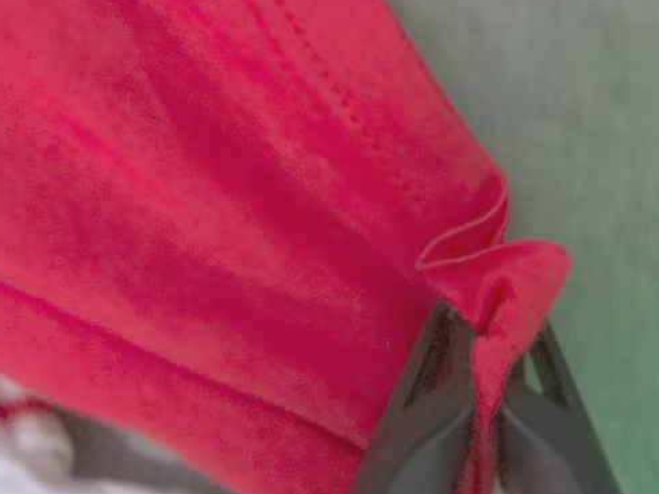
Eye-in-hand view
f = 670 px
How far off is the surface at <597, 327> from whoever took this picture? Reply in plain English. Looks like 10.3 centimetres.
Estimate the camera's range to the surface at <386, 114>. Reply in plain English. About 10.8 centimetres from the camera.
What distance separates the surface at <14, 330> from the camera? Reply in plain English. Close to 13.2 centimetres.
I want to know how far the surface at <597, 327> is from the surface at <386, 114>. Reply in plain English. About 4.9 centimetres apart.
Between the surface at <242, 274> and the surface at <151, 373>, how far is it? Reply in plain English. Close to 2.5 centimetres.
